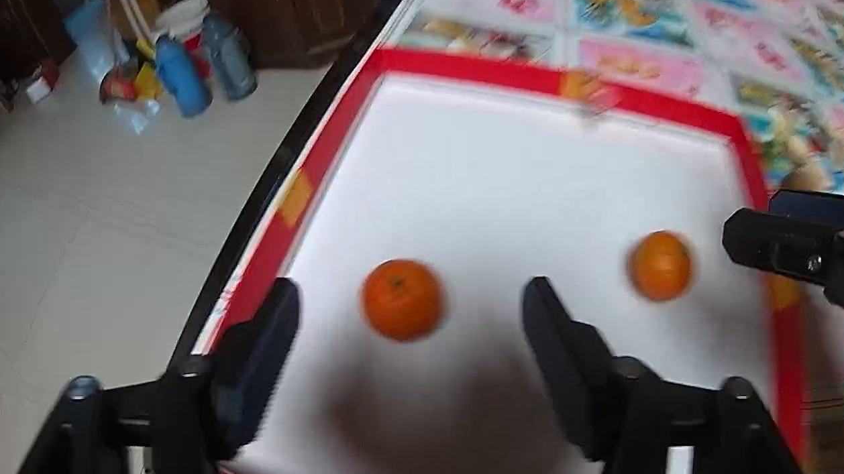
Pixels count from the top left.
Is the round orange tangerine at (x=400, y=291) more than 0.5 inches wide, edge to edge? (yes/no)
yes

